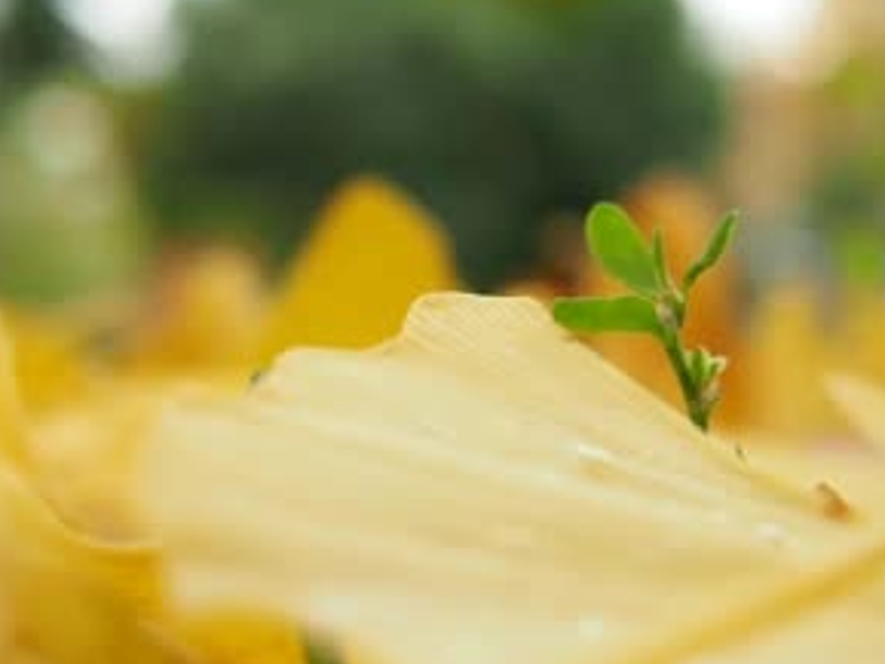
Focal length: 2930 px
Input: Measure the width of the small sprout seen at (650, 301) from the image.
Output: 0.5 inches
